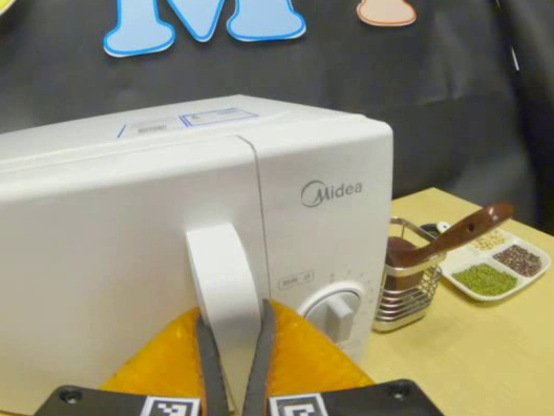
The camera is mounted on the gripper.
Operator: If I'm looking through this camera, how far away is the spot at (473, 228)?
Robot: 22.6 centimetres
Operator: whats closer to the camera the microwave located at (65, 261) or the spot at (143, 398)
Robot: the spot at (143, 398)
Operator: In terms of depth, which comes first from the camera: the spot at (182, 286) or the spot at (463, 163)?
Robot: the spot at (182, 286)
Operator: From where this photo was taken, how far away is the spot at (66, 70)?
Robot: 40.3 centimetres
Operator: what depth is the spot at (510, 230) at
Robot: 47.4 centimetres
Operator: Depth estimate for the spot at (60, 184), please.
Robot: 11.6 centimetres
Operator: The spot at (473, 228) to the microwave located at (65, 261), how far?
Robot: 26.2 centimetres
